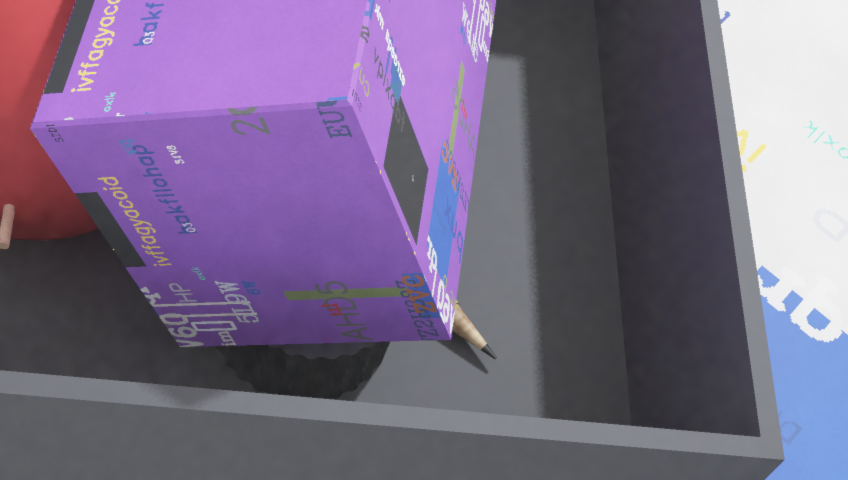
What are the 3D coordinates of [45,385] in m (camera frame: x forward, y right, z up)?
(0.278, -0.070, -0.027)

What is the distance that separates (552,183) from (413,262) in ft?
0.421

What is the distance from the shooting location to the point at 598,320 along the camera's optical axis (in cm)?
39.8

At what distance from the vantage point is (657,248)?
378 mm

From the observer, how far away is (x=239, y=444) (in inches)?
11.60

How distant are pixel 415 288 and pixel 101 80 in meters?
0.075

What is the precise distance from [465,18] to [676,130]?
0.212 ft

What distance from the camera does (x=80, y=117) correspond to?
27.5 centimetres

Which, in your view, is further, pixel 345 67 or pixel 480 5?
pixel 480 5

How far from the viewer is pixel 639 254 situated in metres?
0.391

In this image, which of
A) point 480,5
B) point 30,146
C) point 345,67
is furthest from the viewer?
point 480,5

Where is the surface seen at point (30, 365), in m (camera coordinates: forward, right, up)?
(0.357, -0.093, -0.030)

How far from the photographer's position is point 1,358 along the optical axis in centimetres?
35.6

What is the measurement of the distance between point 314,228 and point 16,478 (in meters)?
0.082

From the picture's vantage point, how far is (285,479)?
30.9 centimetres

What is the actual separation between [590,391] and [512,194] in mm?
61

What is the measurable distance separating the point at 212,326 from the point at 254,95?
76 mm

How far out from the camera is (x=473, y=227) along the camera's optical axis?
0.405 meters

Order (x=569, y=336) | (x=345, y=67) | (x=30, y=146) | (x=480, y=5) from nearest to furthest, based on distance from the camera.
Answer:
(x=345, y=67)
(x=30, y=146)
(x=480, y=5)
(x=569, y=336)

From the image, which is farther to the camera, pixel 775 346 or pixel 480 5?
pixel 775 346

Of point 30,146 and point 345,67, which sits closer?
point 345,67

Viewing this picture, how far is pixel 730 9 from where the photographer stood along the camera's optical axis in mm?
474

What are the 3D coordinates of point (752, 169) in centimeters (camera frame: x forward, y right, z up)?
(44.1, 9.6, 2.1)
